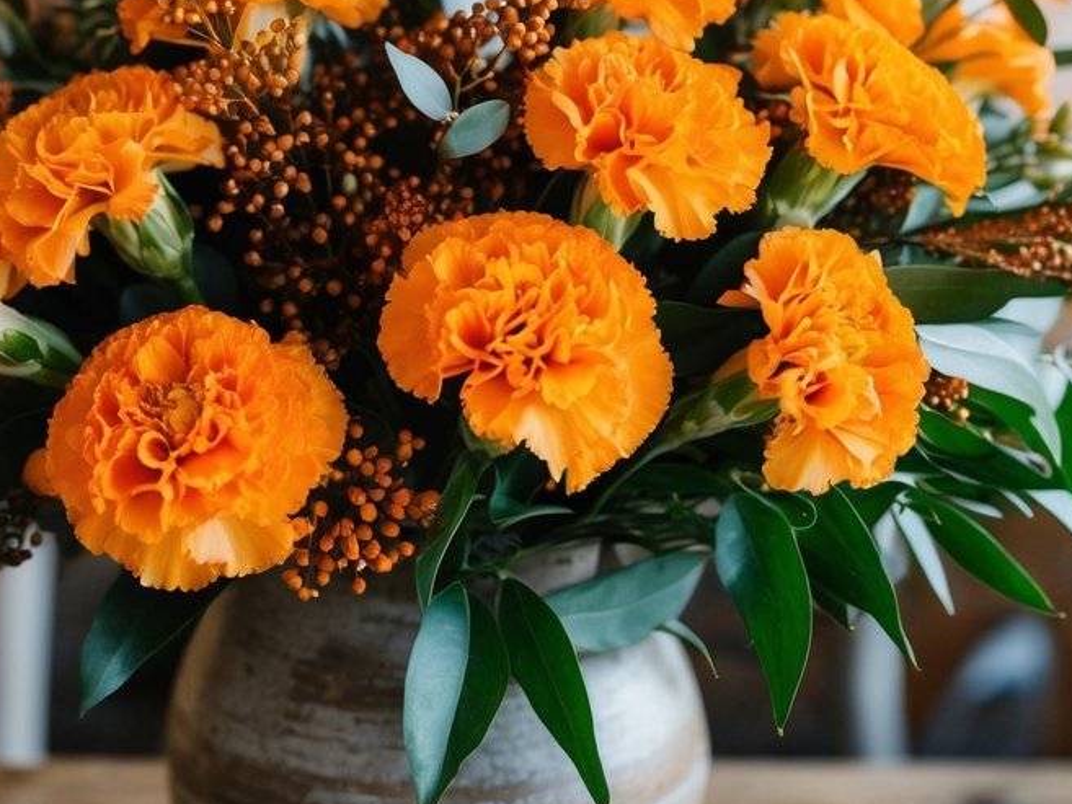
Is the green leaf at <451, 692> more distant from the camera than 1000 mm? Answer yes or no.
no
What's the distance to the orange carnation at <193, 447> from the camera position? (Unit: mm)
605
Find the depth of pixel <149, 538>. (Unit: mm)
609
